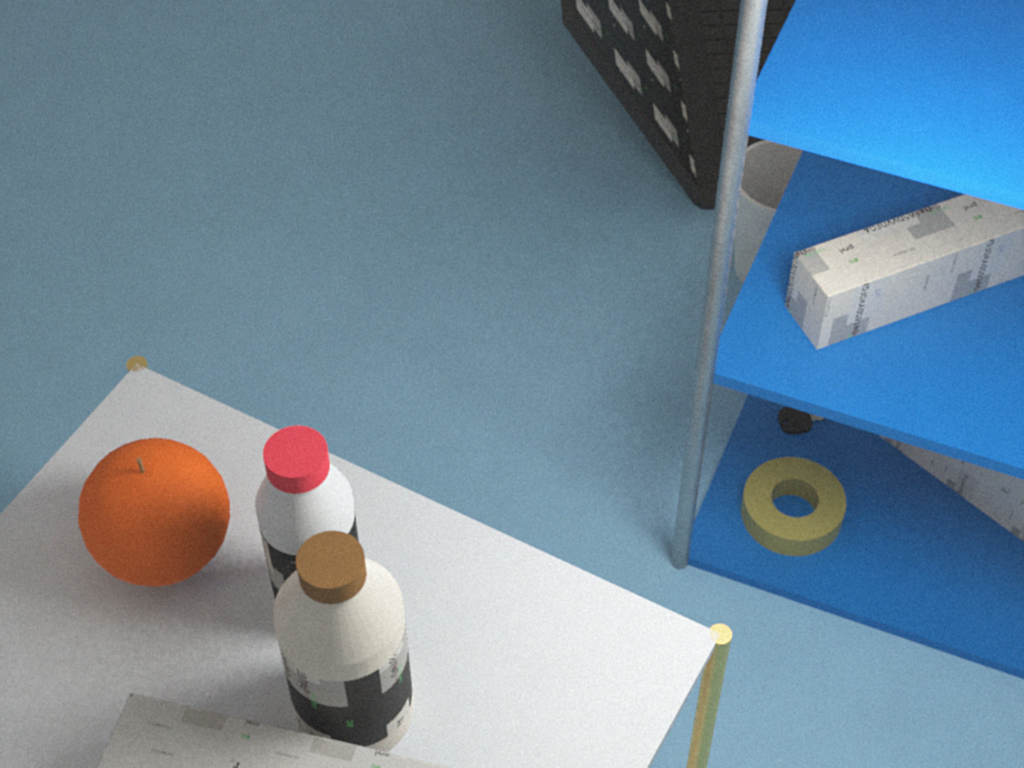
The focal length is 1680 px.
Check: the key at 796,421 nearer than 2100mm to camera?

Yes

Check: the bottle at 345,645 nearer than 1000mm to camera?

Yes

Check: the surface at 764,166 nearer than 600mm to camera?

No

